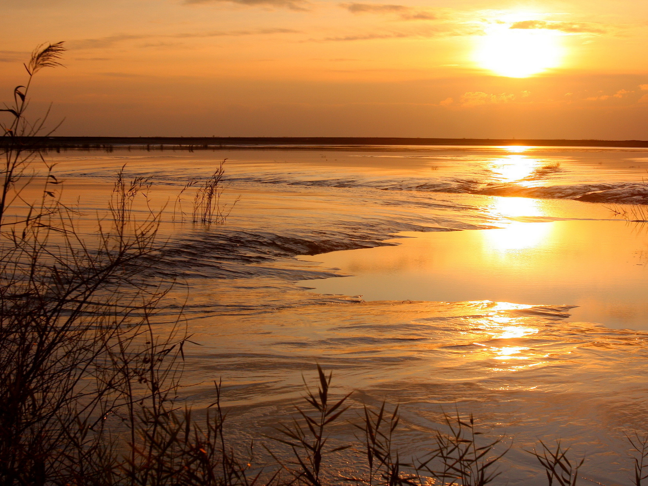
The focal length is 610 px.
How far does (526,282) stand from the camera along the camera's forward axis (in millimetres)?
9687

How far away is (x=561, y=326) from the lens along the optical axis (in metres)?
7.04

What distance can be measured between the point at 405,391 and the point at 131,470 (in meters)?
2.55

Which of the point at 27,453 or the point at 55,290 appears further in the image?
the point at 55,290

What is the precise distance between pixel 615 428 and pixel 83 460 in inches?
139

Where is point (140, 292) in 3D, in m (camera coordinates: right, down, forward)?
(-2.32, 0.62, 7.85)

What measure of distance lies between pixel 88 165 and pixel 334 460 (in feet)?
112

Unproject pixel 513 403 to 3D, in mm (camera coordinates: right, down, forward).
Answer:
(1475, 1253, 4742)

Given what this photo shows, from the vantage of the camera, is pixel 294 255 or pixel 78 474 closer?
pixel 78 474

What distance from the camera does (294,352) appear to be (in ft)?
19.4

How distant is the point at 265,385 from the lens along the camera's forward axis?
5.06m

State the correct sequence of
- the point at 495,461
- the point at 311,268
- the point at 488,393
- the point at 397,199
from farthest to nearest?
the point at 397,199
the point at 311,268
the point at 488,393
the point at 495,461

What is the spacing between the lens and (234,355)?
5.75 m

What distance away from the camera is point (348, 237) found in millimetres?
13318

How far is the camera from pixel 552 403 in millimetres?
4772

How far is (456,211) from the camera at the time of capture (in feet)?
62.4

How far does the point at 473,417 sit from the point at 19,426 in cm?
300

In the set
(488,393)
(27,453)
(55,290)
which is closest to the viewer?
(27,453)

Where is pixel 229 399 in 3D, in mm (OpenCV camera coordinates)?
(-728, 1208, 4751)

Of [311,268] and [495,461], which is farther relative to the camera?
[311,268]

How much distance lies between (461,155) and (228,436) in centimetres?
6138

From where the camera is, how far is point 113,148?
73482mm

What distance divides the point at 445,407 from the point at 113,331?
2537 mm
